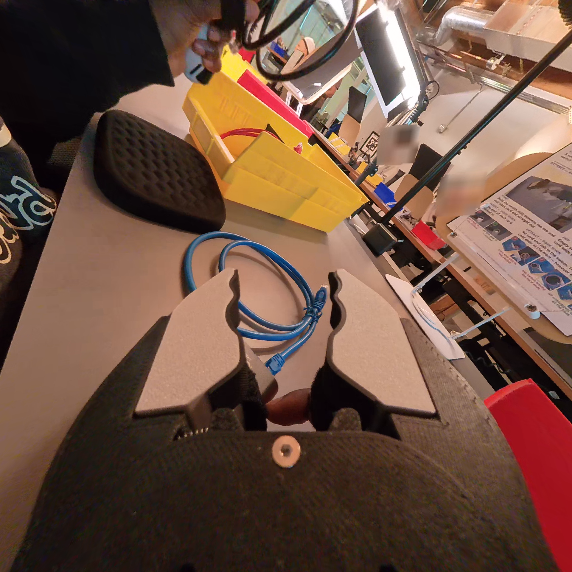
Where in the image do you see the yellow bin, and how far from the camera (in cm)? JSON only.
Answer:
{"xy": [278, 192], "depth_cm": 35.8}

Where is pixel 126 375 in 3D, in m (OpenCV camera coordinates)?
(-0.046, 0.026, 0.069)

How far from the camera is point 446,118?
4.56 meters

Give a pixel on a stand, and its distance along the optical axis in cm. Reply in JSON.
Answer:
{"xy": [526, 241], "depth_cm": 44.8}

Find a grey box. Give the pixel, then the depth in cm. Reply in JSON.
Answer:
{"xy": [263, 371], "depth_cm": 15.1}

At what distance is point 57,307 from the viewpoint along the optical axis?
13.4cm

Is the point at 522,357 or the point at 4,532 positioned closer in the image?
the point at 4,532

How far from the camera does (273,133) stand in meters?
0.46

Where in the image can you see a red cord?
(247, 133)

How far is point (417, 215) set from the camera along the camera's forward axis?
1967mm

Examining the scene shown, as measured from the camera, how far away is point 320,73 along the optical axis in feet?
3.33

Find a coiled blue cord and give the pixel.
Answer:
(247, 278)

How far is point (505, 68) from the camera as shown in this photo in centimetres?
312.2

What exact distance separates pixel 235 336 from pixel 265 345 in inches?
5.29

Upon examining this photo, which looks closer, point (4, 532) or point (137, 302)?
point (4, 532)

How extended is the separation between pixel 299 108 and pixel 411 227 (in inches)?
58.49

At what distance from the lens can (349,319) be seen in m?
0.09

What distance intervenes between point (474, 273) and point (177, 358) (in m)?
3.05

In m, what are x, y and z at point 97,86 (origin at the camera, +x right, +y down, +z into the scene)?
(-0.178, -0.189, 0.227)

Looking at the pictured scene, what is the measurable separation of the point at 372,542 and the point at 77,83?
1.158ft

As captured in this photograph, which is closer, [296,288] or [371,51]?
[296,288]

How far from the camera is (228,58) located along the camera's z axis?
1053 mm

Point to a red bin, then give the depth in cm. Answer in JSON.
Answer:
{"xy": [269, 96], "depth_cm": 76.7}
